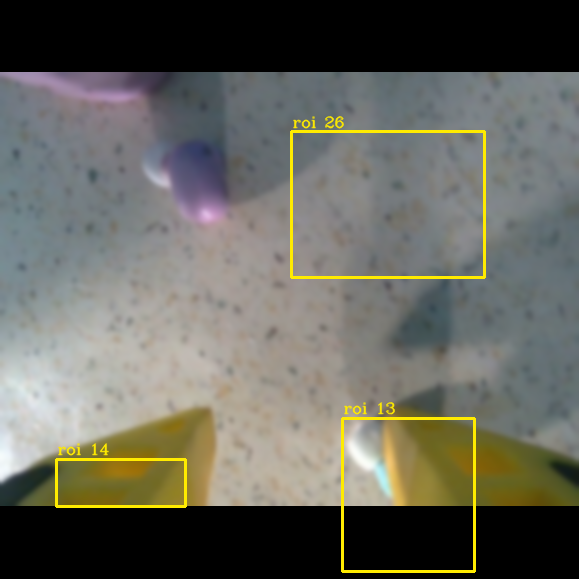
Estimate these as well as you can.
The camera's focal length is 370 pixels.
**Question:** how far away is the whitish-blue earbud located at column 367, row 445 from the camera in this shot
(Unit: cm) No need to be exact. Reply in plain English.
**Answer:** Estimated at 11 centimeters.

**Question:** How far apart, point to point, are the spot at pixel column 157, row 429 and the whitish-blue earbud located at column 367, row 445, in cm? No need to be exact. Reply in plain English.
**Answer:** Estimated: 6 centimeters.

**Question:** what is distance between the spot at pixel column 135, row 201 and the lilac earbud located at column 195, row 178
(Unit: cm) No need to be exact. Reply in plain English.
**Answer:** I get 3 centimeters.

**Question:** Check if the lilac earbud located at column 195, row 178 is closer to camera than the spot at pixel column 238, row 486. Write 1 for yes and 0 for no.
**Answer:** 1

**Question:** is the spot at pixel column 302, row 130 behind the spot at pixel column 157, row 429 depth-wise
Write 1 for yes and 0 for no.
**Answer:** 1

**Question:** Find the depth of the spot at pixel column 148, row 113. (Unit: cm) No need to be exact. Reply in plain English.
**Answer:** It's about 11 centimeters away.

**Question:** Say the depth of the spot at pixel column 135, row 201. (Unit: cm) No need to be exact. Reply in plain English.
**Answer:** I'd say 11 centimeters.

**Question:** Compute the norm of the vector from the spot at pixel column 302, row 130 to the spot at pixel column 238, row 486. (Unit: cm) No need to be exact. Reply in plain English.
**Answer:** It comes to 11 centimeters.

